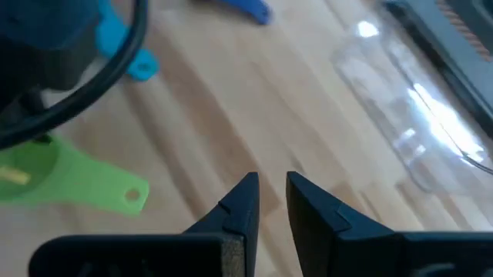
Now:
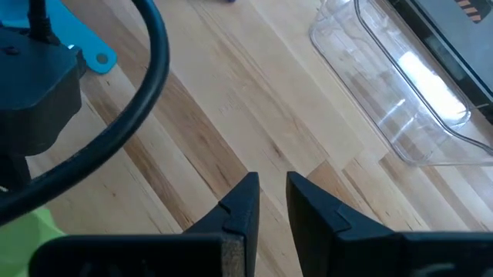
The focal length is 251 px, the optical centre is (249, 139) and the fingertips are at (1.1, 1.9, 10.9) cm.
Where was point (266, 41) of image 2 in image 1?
[295, 64]
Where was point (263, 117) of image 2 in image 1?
[288, 135]
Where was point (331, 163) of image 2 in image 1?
[350, 184]
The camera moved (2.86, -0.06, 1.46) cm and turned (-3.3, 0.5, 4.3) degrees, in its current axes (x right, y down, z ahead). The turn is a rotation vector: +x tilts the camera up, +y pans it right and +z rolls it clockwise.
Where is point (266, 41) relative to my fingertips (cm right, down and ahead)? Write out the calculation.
In image 1: (295, 64)
Lens distortion: small
With the camera's turn undone = (295, 64) rotated by (3.3, -0.5, -4.3) degrees = (287, 45)
Shift in x = 287 - 266 = 21 px
Pixels from centre = 287 - 249 = 38 px
Depth = (focal length × move right - pixels from centre × move ahead) / shift = (251 × 2.86 - 38 × 1.46) / 21 = (717.86 - 55.48) / 21 = 662.38 / 21 = 31.5 cm
Right of the camera = (x - centre x) × depth / focal length = (266 - 249) × 31.5 / 251 = 2.1 cm
Down from the camera = (y - centre y) × depth / focal length = (41 - 139) × 31.5 / 251 = -12.3 cm
From the fingertips = (right, down, depth) - fingertips = (2.1, -12.3, 31.5) - (1.1, 1.9, 10.9) = (1.0, -14.2, 20.6) cm
If I closed now, would that point be between the fingertips? no
